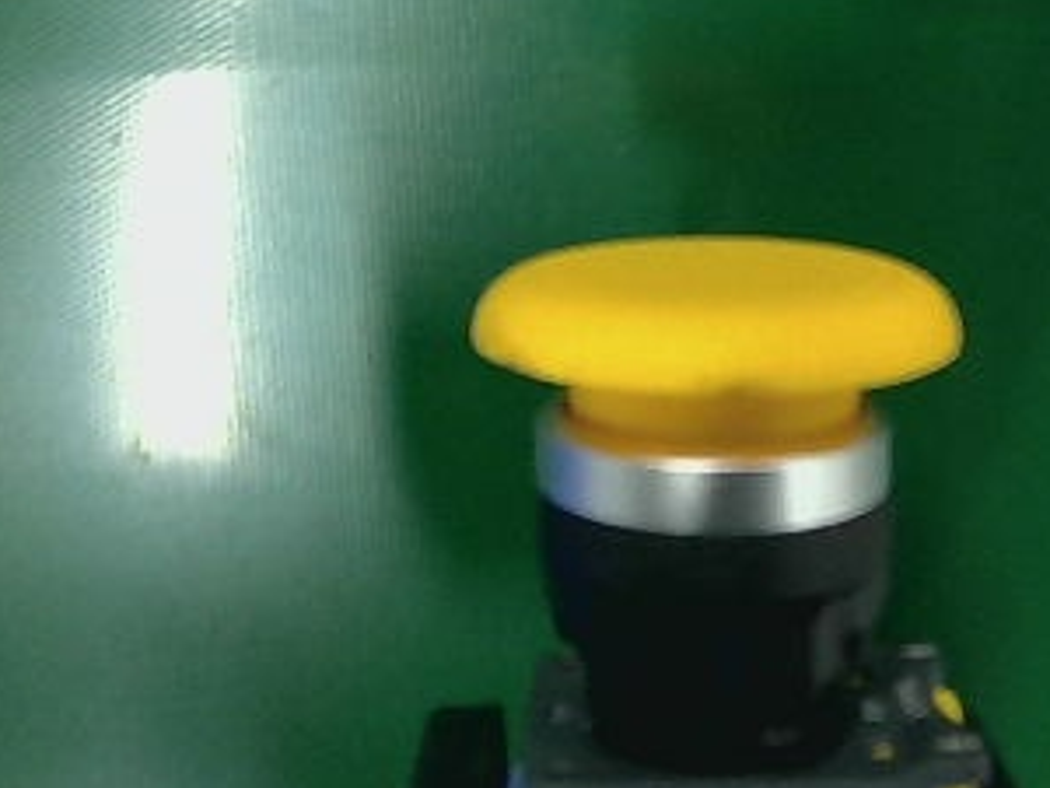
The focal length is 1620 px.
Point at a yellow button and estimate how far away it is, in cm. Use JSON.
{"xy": [687, 344], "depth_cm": 13.8}
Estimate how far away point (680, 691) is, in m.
0.134
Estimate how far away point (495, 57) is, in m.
0.188
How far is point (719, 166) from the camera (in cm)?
18.9
